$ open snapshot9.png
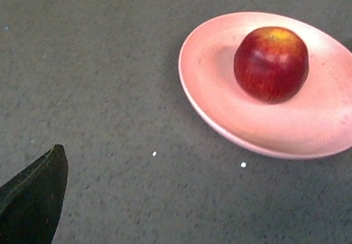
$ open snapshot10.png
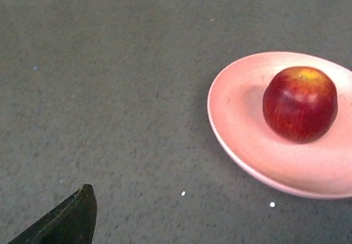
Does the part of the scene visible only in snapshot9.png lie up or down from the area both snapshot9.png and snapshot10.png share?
down

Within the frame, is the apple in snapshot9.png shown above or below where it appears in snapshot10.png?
above

